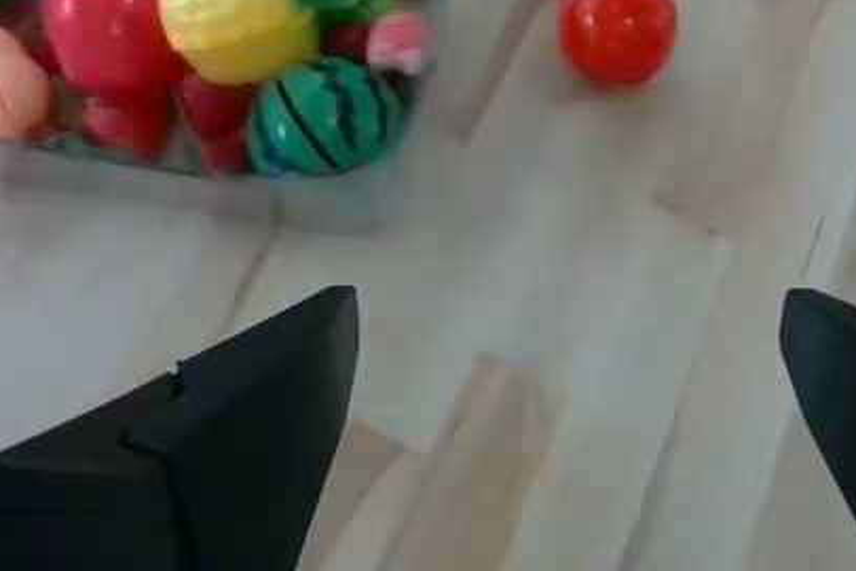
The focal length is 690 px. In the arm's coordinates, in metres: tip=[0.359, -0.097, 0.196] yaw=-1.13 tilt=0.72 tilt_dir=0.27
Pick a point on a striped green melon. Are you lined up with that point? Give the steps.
Striped green melon: at (328, 115)
Where the gripper would land if it went straight down: (470, 400)
Offset right in the picture ≈ -0.059 m
Offset up in the picture ≈ 0.095 m
Picture right, in the arm's axes = (cos(yaw), sin(yaw)) = (cos(-1.13), sin(-1.13)) = (0.427, -0.904)
Picture up, in the arm's axes = (-sin(yaw), cos(yaw)) = (0.904, 0.427)
Move = offset right × picture right + offset up × picture up = -0.059 × (0.427, -0.904) + 0.095 × (0.904, 0.427) = (0.061, 0.094) m
Target = tip + move = (0.359, -0.097) + (0.061, 0.094) = (0.420, -0.003) m
Distance to move = √(0.061² + 0.094²) = 0.112 m
Lined up (within 0.02 m)? 0.112 ≥ 0.02, so no
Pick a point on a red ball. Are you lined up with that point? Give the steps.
Red ball: at (620, 13)
Where the gripper would land if it went straight down: (470, 400)
Offset right in the picture ≈ 0.058 m
Offset up in the picture ≈ 0.158 m
Picture right, in the arm's axes = (cos(yaw), sin(yaw)) = (cos(-1.13), sin(-1.13)) = (0.427, -0.904)
Picture up, in the arm's axes = (-sin(yaw), cos(yaw)) = (0.904, 0.427)
Move = offset right × picture right + offset up × picture up = 0.058 × (0.427, -0.904) + 0.158 × (0.904, 0.427) = (0.168, 0.015) m
Target = tip + move = (0.359, -0.097) + (0.168, 0.015) = (0.527, -0.082) m
Distance to move = √(0.168² + 0.015²) = 0.169 m
Lined up (within 0.02 m)? 0.169 ≥ 0.02, so no
